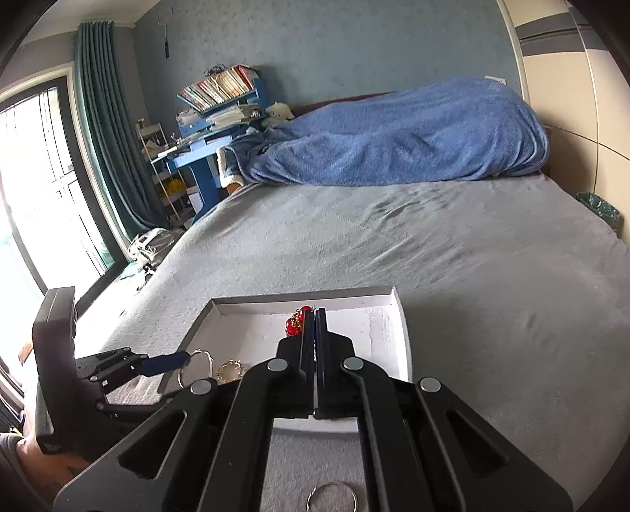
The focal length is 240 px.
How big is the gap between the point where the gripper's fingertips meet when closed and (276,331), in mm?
220

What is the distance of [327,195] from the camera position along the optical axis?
0.78 metres

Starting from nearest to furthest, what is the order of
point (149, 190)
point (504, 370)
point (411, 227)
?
1. point (504, 370)
2. point (411, 227)
3. point (149, 190)

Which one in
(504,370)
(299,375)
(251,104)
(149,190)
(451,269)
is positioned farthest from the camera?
(149,190)

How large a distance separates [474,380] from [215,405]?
0.26 metres

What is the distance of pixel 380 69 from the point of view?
117.2 centimetres

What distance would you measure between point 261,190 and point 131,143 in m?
1.56

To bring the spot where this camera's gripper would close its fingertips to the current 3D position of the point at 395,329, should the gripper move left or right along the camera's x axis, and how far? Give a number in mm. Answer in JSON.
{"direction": "right", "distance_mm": 103}

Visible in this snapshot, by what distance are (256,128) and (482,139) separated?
4.186ft

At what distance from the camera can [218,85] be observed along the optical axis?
1283 millimetres

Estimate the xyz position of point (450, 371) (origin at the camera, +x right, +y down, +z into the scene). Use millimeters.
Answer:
(152, 124, 215)

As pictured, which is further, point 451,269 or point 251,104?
point 251,104

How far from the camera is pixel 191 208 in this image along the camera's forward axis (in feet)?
6.58

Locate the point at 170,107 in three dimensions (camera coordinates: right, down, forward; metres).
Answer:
(-1.273, -1.362, 1.585)

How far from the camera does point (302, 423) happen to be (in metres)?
0.21

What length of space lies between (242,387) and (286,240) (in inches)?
19.88

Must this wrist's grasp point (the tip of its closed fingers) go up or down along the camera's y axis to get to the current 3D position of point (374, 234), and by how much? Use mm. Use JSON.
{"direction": "up", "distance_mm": 88}

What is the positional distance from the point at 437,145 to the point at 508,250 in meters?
0.54

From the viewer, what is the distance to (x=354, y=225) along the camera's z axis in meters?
0.55

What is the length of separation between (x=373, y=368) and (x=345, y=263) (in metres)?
0.37

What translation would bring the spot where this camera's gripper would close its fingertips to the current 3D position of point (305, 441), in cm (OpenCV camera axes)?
(-0.7, 14.5, 6.2)

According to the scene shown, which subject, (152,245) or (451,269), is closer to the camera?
(451,269)

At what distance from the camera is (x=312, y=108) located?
140.2 cm

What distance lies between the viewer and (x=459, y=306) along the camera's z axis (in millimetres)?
287

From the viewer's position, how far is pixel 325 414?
0.07 m

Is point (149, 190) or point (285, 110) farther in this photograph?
point (149, 190)

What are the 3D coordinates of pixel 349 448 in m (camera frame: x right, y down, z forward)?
(0.036, 0.180, 0.177)
